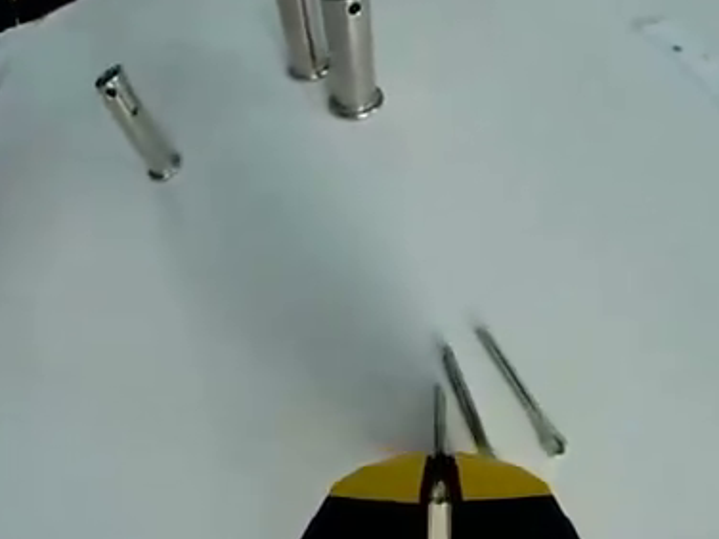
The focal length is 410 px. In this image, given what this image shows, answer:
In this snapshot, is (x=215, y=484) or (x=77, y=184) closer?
(x=215, y=484)

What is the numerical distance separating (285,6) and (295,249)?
0.379 ft

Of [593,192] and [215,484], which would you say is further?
[593,192]

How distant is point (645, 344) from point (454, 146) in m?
0.118

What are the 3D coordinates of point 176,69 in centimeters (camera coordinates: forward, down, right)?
(22.1, -12.8, -12.3)

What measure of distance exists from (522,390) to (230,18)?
29.5cm

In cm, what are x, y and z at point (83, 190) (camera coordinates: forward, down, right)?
(18.7, -4.4, -15.8)

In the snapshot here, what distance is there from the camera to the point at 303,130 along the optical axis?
18.3 cm

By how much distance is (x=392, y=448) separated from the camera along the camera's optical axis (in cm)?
12.3

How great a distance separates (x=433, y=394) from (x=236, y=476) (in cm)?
7.5

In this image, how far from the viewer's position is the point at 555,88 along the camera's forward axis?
185 mm

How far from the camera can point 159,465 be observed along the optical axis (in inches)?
4.95

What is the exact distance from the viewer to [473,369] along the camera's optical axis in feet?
0.429

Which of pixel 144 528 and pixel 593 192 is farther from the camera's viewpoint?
pixel 593 192

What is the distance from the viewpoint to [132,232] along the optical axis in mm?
169

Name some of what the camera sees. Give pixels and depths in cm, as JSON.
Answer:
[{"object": "thin cotter pin", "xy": [438, 421], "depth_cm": 12.5}]

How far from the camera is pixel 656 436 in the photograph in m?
0.111

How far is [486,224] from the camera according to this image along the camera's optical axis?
15.3cm
